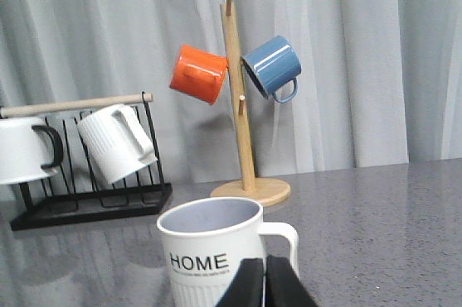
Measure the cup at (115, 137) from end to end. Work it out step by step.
Real size ≈ 10.3 cm
Edge pixels: (100, 109), (133, 171)
Size in pixels = √((133 - 100)² + (171 - 109)²) = 70 px
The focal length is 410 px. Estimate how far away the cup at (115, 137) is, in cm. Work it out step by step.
Distance from the camera = focal length · real size / size in pixels = 410 · 10.3 / 70 = 60.3 cm
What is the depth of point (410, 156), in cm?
78.7
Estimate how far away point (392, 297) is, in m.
0.35
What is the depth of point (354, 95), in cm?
74.3
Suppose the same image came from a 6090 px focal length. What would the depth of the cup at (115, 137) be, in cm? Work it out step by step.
Distance from the camera = focal length · real size / size in pixels = 6090 · 10.3 / 70 = 896.1 cm
